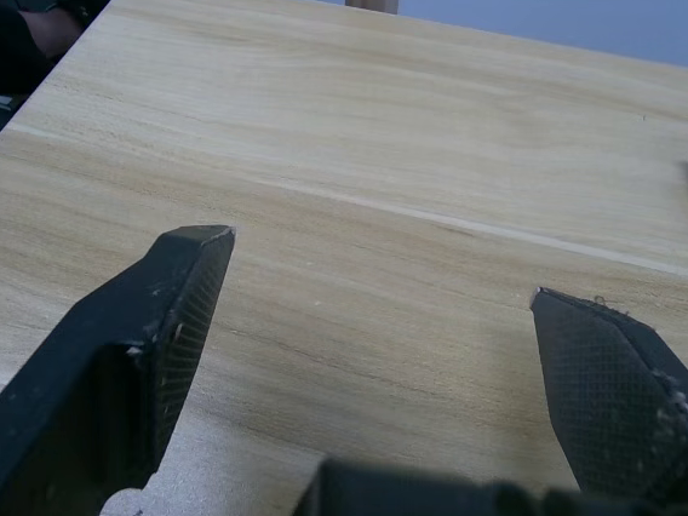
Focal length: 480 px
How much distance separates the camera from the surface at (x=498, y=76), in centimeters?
19.4
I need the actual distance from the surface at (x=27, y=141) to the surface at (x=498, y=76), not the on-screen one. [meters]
0.184
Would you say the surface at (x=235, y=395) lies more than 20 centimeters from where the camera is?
nope
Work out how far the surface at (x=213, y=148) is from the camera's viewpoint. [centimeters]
17.2
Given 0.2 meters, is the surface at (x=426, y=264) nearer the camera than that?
yep
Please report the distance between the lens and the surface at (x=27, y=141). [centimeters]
17.4
